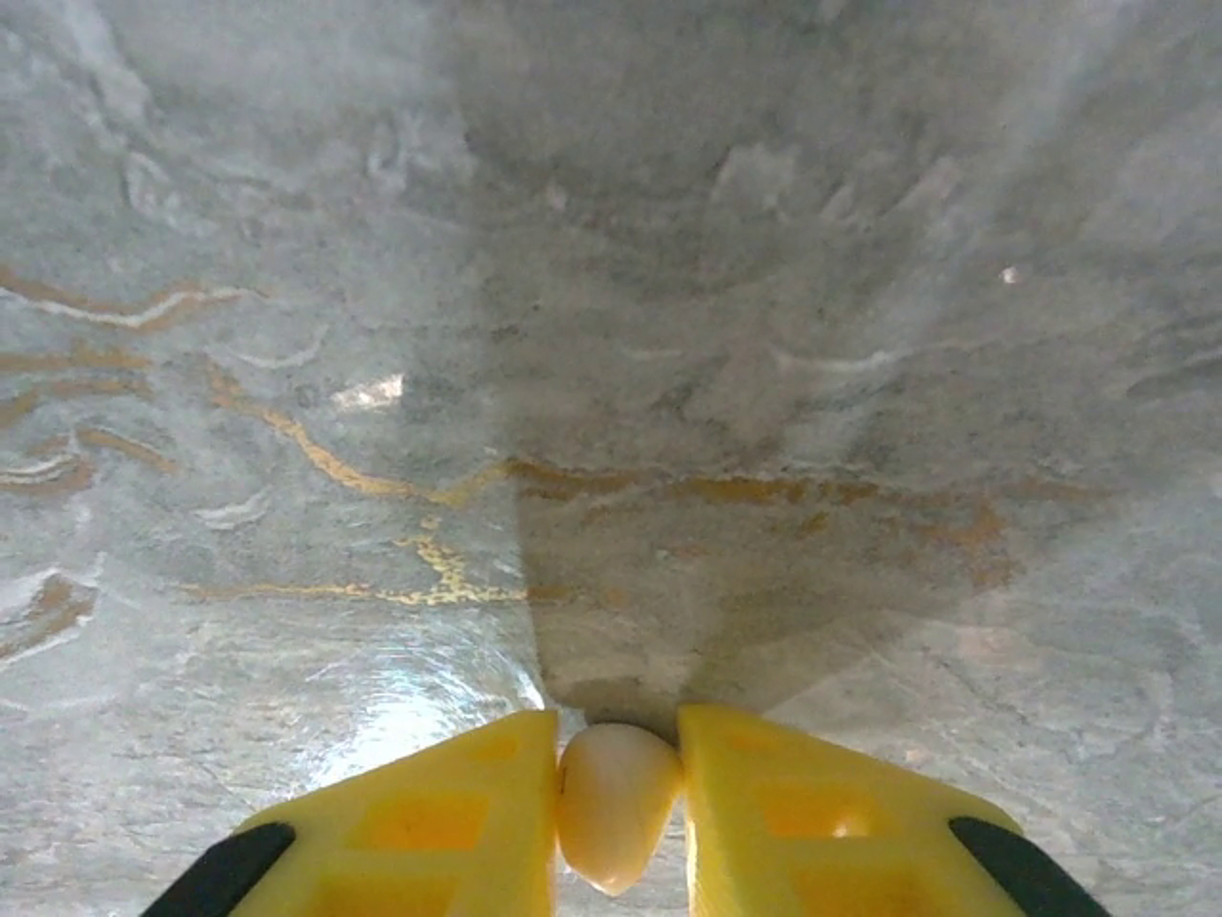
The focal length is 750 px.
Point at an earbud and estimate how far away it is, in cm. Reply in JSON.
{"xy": [613, 784], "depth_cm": 8.7}
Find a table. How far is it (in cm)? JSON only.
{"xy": [380, 287], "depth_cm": 5.7}
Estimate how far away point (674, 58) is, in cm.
4.5
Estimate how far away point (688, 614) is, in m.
0.080
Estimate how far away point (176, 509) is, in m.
0.074
